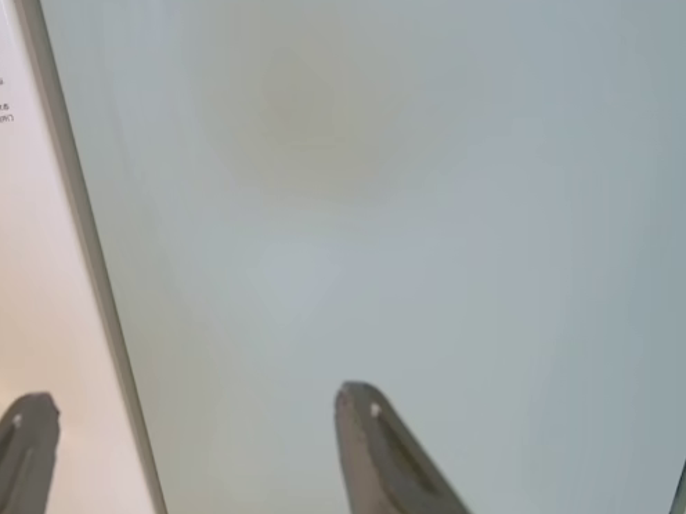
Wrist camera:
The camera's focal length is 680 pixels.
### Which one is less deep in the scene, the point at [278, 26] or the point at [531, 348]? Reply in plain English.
Going with the point at [278, 26].

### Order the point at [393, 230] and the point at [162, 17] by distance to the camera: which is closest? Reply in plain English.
The point at [162, 17] sits closer.

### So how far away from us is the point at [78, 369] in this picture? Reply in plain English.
About 446 millimeters from the camera.

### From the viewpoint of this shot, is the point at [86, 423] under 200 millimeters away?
no

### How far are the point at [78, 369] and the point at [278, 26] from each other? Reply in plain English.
About 262 millimeters, straight-line.

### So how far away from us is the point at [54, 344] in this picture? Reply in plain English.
Estimated at 435 millimeters.

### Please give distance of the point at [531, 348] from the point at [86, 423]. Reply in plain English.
roughly 322 millimeters

